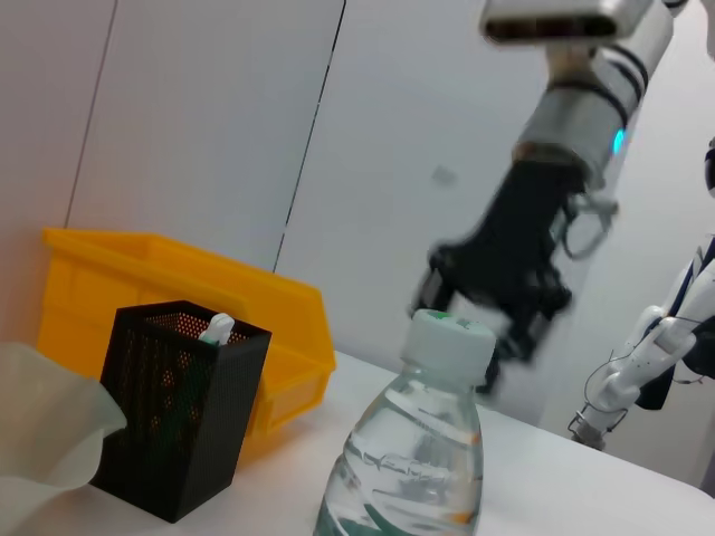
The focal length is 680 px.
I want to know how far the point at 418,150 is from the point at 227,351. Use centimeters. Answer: 54.9
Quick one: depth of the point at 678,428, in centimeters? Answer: 223.8
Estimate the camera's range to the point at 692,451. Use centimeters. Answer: 222.7
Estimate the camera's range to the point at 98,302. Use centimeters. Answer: 51.9
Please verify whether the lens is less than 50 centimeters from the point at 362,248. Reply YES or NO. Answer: NO
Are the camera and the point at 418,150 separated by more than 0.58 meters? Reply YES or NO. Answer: YES
